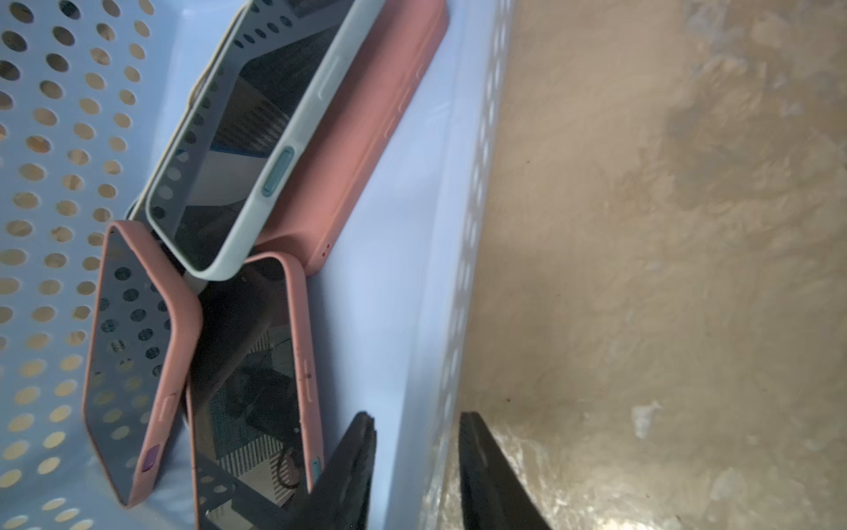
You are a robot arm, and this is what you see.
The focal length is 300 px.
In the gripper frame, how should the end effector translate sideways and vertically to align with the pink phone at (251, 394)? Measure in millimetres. The sideways and vertical offset from the gripper's axis to the pink phone at (251, 394) is 83 millimetres left and 31 millimetres down.
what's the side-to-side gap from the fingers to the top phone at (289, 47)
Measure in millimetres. Relative to the jaws, the side-to-side position of the top phone at (289, 47) is 59 millimetres left.
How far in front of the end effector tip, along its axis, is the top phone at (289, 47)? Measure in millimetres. The gripper's remaining advance to be level with the top phone at (289, 47) is 95 millimetres.
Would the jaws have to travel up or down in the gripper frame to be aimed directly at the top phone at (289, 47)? In the gripper frame, the vertical direction toward the top phone at (289, 47) is up.
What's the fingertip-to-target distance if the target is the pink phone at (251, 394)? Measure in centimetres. The separation between the fingertips and the pink phone at (251, 394) measures 9.7 centimetres.
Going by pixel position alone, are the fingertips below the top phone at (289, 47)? Yes.
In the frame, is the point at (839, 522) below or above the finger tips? The point at (839, 522) appears below the finger tips in the frame.
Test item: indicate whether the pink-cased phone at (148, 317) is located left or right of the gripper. The side of the gripper that the pink-cased phone at (148, 317) is on is the left.
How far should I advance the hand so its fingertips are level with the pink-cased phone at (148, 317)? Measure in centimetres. The forward distance from the fingertips along the gripper's pointing direction to the pink-cased phone at (148, 317) is 6.7 centimetres.
